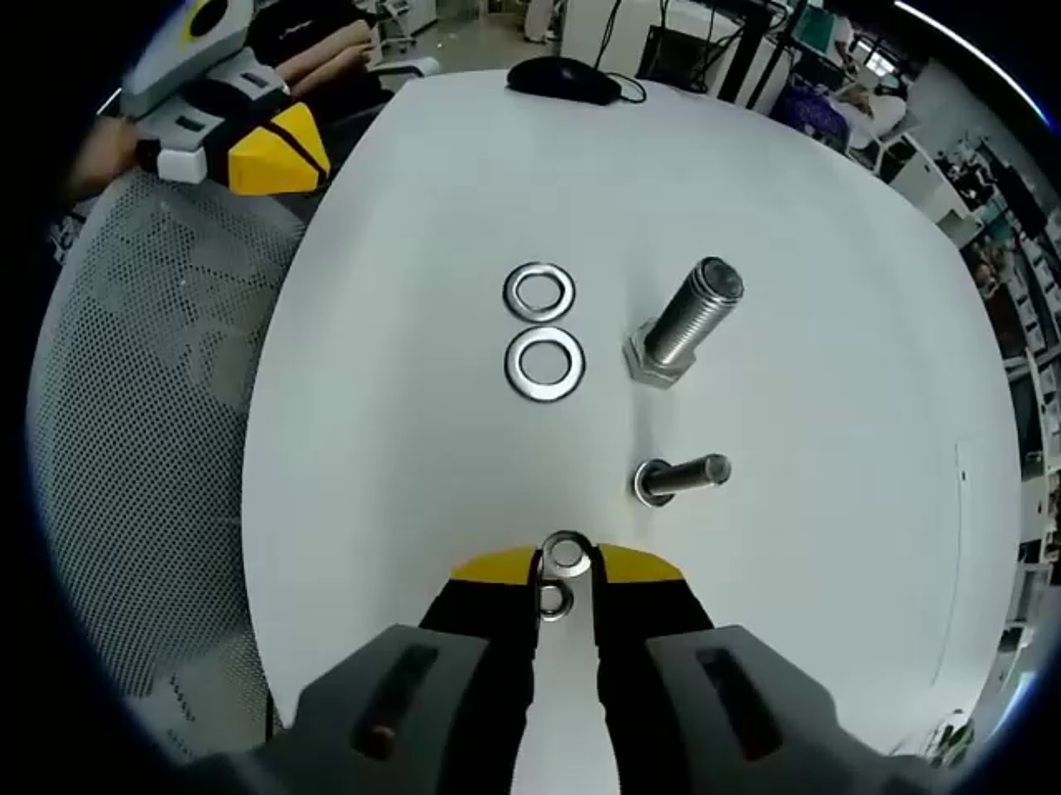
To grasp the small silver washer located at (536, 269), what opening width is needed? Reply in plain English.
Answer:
About 1.4 inches.
